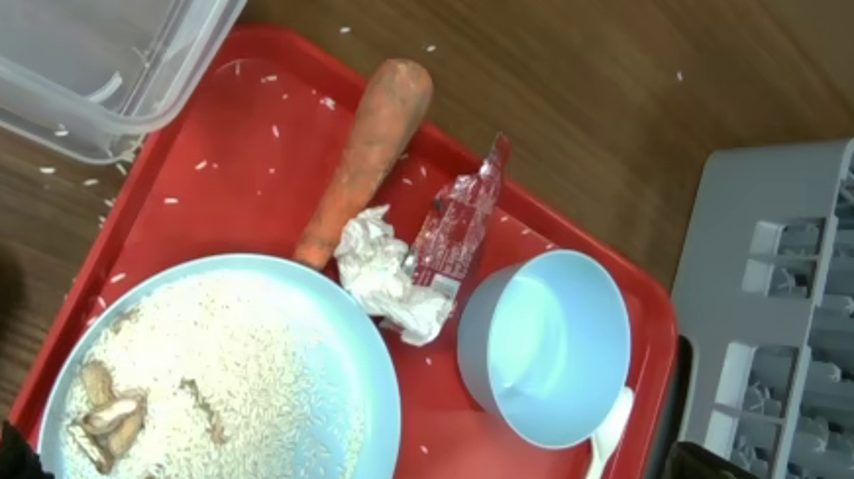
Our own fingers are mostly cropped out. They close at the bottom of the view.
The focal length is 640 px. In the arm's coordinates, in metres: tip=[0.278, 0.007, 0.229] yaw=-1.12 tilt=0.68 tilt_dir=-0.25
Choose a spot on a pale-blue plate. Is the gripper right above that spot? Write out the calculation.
Pale-blue plate: at (348, 354)
Where the gripper would land: (127, 339)
Gap right in the image ≈ 0.117 m
Gap up in the image ≈ -0.013 m
Image right, in the arm's axes = (cos(yaw), sin(yaw)) = (cos(-1.12), sin(-1.12)) = (0.436, -0.900)
Image up, in the arm's axes = (-sin(yaw), cos(yaw)) = (0.900, 0.436)
Move = gap right × image right + gap up × image up = 0.117 × (0.436, -0.900) + (-0.013) × (0.900, 0.436) = (0.039, -0.111) m
Goal = tip + move = (0.278, 0.007) + (0.039, -0.111) = (0.317, -0.104) m
Distance to move = √(0.039² + (-0.111)²) = 0.118 m
Lined up (within 0.02 m)? 0.118 ≥ 0.02, so no
